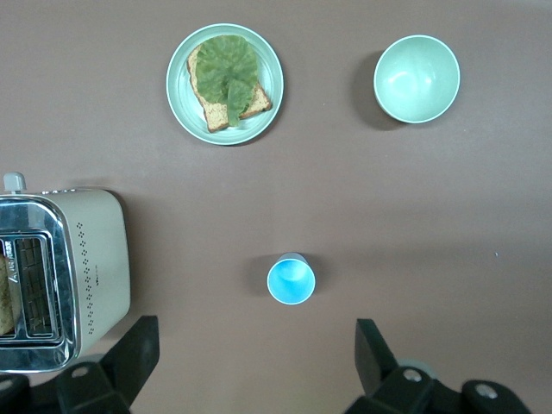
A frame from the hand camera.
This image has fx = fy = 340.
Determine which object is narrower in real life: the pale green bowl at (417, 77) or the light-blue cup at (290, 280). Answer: light-blue cup
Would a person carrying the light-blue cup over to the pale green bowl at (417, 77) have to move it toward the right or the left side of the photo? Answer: right
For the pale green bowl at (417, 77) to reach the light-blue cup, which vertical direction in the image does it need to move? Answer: down
